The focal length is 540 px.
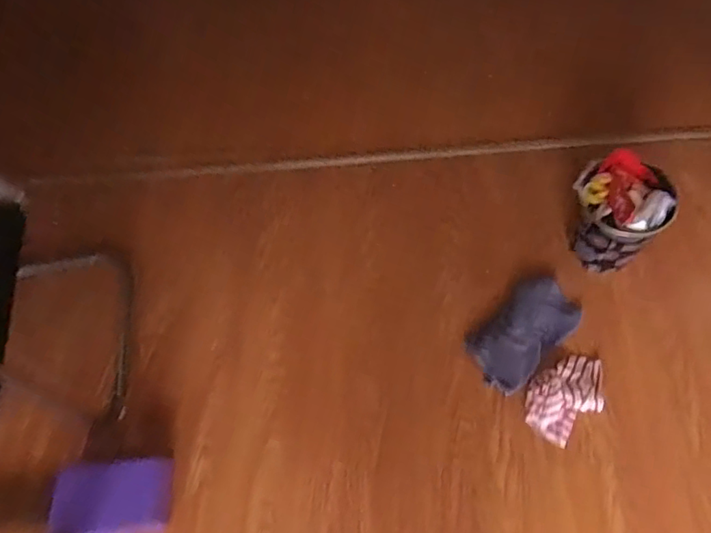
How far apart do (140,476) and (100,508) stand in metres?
0.092

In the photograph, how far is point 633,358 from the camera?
4.253 ft

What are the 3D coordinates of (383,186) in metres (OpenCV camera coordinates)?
(0.079, -0.226, 1.519)

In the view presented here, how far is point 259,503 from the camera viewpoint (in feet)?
3.831

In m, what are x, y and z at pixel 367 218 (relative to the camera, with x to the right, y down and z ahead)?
(0.035, -0.135, 1.516)

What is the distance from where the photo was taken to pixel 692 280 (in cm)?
126.2

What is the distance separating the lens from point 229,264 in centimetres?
144.9

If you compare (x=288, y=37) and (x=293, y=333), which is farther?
(x=288, y=37)

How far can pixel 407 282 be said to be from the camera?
4.739 feet

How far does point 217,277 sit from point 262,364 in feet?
0.891

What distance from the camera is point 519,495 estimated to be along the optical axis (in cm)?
112.1

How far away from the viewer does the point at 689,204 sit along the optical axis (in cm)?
128.8

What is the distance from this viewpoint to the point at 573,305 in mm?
1265

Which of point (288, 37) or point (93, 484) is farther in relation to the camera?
point (288, 37)

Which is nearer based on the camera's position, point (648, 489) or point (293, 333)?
point (648, 489)

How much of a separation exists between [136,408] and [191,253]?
0.412m

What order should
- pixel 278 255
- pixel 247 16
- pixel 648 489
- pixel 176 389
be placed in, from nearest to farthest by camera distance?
pixel 648 489
pixel 176 389
pixel 278 255
pixel 247 16

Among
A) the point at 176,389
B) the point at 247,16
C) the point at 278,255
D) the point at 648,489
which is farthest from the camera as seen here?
the point at 247,16

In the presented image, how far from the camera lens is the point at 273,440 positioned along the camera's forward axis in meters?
1.240

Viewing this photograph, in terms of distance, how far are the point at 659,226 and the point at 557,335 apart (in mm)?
333

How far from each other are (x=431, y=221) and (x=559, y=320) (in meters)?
0.455

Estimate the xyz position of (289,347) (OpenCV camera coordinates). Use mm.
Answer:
(-162, 201, 1356)

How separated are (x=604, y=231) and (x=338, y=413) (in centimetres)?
74.2
